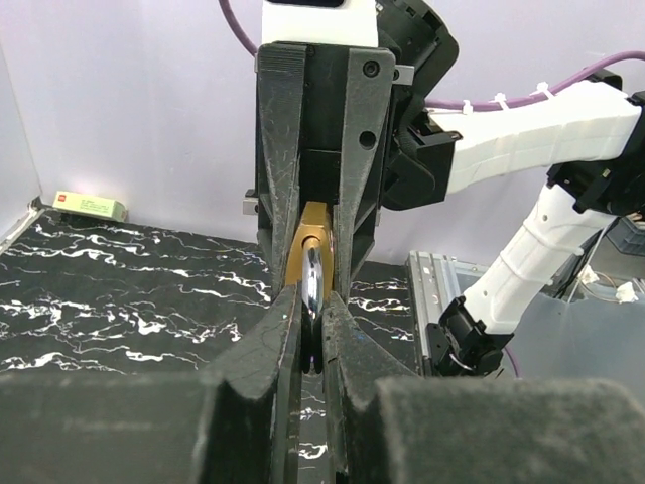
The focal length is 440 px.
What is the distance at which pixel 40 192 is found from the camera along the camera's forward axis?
85.6 centimetres

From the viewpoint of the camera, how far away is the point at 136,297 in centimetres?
69.2

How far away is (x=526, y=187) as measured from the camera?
785mm

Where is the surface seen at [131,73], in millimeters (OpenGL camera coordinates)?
(-309, 273, -700)

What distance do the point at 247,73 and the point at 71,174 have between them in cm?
41.3

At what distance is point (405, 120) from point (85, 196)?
0.713 meters

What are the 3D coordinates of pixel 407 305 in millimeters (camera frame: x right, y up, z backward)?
(151, -112, -776)

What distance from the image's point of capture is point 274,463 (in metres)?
0.057

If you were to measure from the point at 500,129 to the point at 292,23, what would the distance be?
0.209 meters

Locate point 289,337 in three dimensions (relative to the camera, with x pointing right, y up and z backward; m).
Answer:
(-0.007, -0.022, -0.099)

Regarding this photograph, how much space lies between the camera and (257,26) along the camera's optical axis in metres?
0.650

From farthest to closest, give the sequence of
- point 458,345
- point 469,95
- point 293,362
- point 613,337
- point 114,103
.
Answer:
point 613,337, point 114,103, point 469,95, point 458,345, point 293,362

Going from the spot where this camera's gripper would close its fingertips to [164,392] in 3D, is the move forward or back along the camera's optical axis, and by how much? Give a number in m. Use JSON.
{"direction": "back", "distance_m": 0.116}

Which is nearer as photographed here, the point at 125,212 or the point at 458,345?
the point at 458,345

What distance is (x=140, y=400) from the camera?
32 millimetres

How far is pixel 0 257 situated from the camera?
0.715 meters

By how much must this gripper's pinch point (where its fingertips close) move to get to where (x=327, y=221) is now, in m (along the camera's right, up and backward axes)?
(0.006, 0.028, -0.029)

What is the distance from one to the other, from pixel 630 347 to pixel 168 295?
2.669ft

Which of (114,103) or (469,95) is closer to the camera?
(469,95)

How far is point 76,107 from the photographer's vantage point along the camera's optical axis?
0.743 metres

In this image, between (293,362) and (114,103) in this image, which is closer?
(293,362)

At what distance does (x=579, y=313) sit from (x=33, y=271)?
979 mm

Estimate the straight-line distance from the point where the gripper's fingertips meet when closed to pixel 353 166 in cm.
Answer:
7.4

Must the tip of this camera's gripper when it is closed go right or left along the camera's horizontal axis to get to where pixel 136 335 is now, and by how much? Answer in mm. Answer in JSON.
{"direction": "left", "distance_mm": 272}

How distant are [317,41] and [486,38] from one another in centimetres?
52.4

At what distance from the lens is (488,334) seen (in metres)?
0.551

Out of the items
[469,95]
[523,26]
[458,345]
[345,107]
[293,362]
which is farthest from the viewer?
[469,95]
